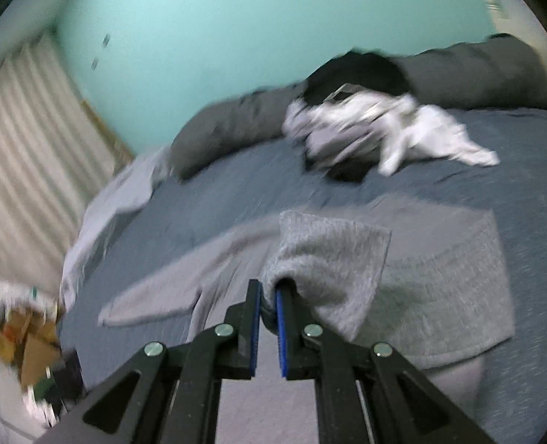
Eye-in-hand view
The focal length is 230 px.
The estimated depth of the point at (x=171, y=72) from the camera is 39.5 inches.
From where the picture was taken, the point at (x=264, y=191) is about 24.2 inches away.
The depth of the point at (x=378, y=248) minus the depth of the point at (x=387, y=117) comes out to -11.1 inches.
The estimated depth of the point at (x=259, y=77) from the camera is 36.4 inches.
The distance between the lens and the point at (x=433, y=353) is 6.9 inches.
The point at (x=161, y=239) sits 27.0 inches from the camera.
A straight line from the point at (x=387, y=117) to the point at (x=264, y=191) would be 14.6 inches long.
